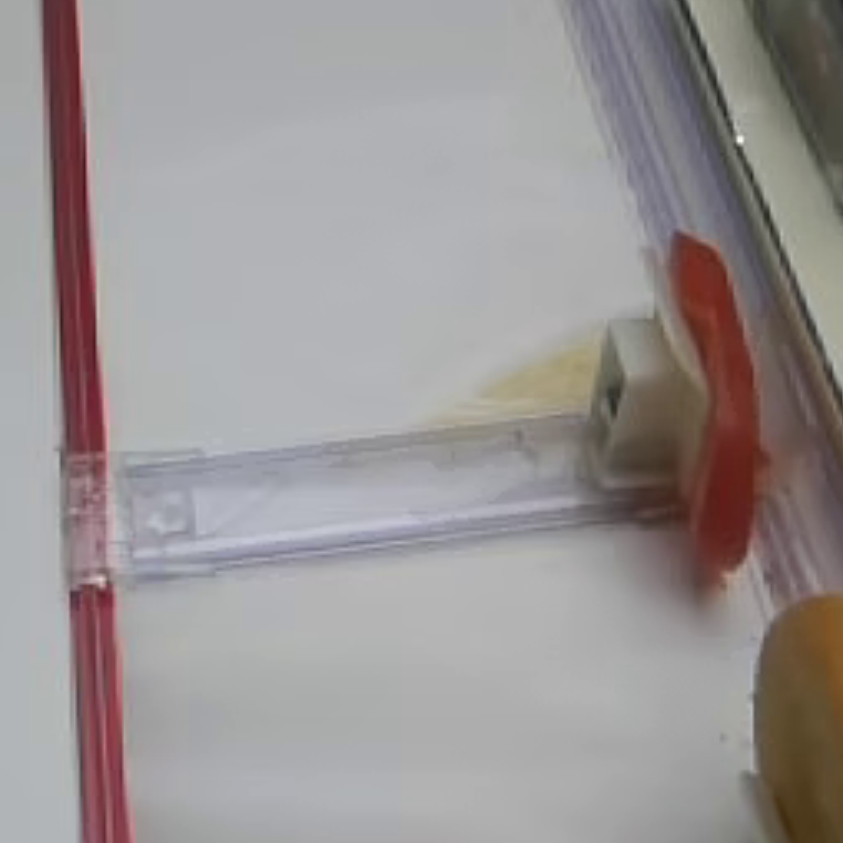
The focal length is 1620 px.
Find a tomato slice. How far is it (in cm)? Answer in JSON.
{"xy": [728, 466], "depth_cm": 35.3}
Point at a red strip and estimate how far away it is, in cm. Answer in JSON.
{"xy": [101, 725], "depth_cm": 37.7}
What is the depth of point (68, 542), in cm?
40.6
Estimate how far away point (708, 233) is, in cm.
45.4
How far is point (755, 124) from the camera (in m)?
0.477
